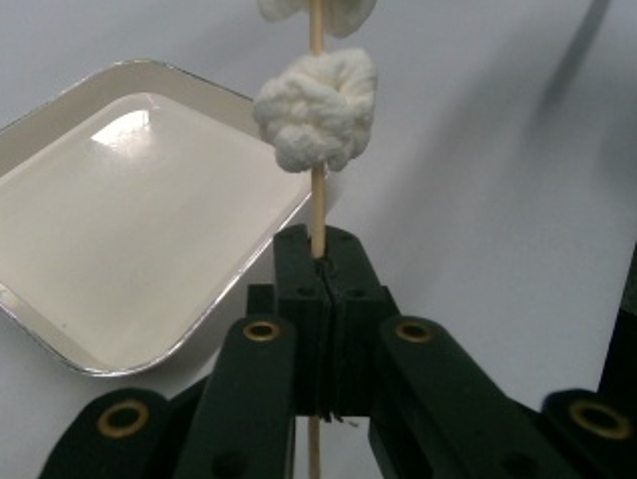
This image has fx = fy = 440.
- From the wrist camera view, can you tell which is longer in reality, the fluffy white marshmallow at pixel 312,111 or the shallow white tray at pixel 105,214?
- The shallow white tray.
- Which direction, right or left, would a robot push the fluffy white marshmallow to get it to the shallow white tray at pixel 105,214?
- Left.
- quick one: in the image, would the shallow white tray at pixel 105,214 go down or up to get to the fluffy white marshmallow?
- Up.
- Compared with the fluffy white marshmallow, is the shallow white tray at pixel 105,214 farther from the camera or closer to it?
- Farther.
